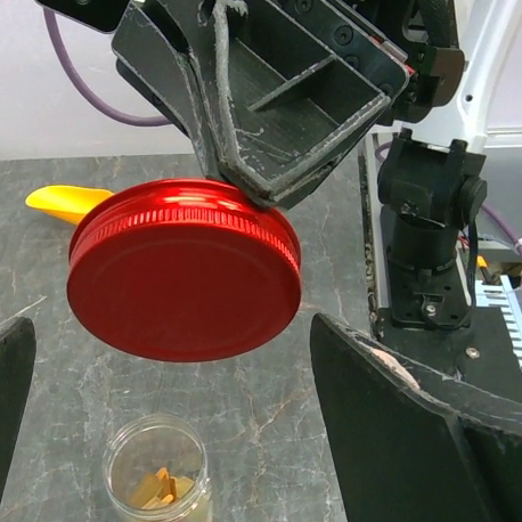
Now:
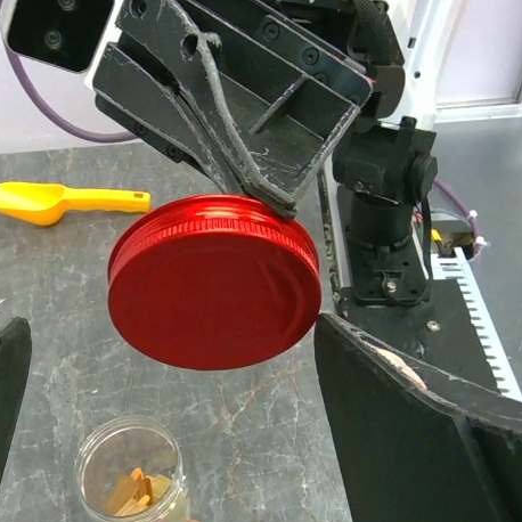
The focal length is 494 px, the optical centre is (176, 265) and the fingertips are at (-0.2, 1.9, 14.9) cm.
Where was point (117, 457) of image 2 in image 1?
[144, 457]
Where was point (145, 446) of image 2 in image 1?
[172, 448]
